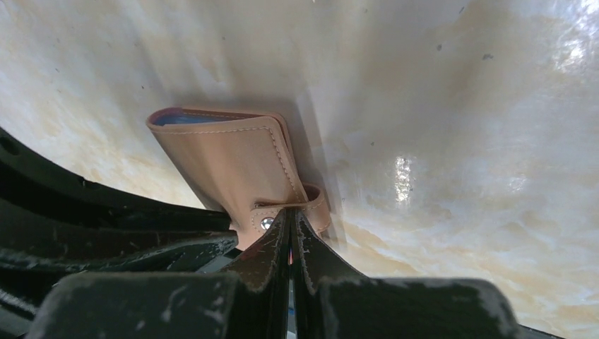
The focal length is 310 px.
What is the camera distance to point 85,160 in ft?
0.880

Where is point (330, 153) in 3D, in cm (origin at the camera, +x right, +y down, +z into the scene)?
(1.4, -0.8, 13.3)

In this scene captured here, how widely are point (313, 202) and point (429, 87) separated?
73 millimetres

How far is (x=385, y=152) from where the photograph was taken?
120 mm

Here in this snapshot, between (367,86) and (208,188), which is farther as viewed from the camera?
(208,188)

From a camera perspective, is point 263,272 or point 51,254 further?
point 51,254

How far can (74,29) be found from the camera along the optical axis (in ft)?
0.496

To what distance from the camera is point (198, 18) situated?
115 millimetres

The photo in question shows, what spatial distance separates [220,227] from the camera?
0.598 ft

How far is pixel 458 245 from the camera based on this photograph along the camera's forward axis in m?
0.137

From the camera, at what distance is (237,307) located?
3.4cm

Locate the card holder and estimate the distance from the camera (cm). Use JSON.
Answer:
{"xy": [227, 162], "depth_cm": 14.4}

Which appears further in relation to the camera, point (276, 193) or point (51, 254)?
point (276, 193)

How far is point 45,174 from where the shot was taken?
11.8cm

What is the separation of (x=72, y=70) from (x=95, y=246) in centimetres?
12.3

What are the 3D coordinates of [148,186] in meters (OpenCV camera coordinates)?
(-0.122, 0.012, 0.244)

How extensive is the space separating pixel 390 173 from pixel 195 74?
0.096 m

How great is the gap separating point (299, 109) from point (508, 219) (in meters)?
0.091
